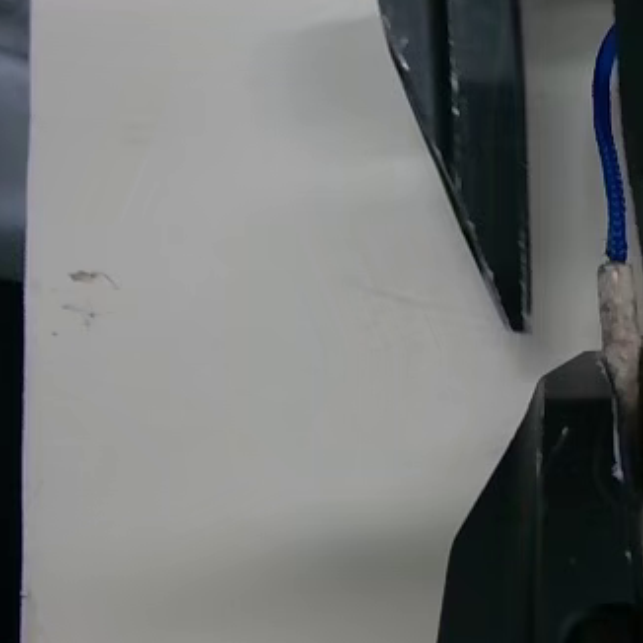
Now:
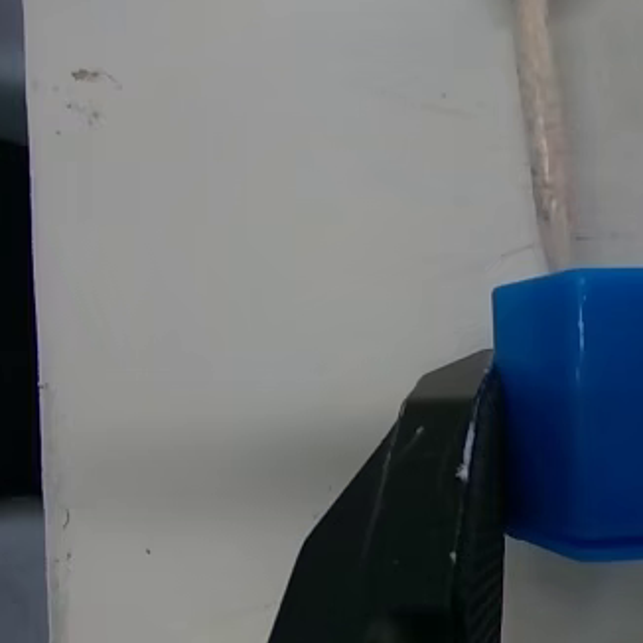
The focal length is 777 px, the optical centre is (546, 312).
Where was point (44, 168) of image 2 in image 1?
[39, 369]
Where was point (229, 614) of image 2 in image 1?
out of view
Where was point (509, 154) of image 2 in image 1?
[495, 352]
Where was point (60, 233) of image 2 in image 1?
[51, 435]
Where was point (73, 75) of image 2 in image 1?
[72, 277]
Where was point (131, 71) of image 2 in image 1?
[128, 273]
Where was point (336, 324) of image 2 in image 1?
[324, 526]
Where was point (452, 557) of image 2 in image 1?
on the gripper
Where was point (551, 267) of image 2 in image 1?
hidden
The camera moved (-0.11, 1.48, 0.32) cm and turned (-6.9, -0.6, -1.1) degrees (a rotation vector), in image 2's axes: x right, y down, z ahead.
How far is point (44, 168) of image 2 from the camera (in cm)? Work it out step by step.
Match in image 1: (39, 369)
Lens distortion: too large to triangulate
Estimated depth: about 11.6 cm
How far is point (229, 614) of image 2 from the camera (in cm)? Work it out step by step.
Match in image 1: out of view, so can't triangulate
Estimated depth: about 10.4 cm
